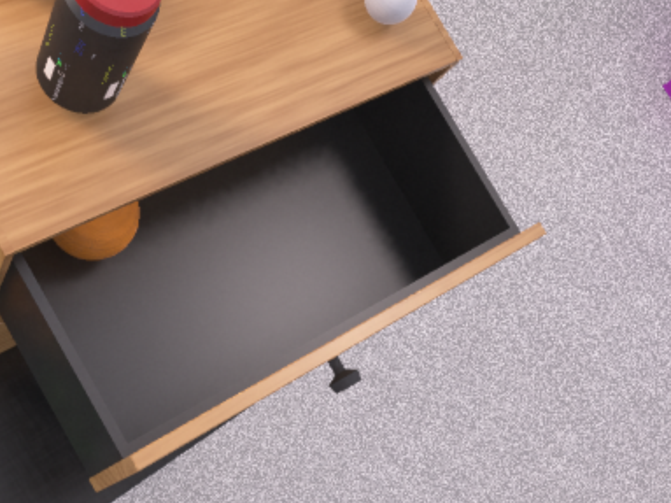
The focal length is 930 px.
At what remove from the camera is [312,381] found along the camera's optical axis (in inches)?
68.26

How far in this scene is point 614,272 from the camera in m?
2.175

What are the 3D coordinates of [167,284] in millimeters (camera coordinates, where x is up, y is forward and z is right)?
(-28, 787, -144)

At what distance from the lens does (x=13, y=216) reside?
0.607 meters

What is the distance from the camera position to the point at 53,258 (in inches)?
29.45

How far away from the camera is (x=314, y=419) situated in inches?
67.23

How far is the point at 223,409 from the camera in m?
0.638

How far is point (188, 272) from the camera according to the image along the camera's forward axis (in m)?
0.800

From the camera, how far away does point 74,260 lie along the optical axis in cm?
75.6

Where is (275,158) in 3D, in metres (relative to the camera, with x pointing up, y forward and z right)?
(0.086, 0.883, -0.057)

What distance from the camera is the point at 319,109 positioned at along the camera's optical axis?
75.4cm

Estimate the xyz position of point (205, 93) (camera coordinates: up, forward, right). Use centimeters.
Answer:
(11.9, 71.0, -9.9)
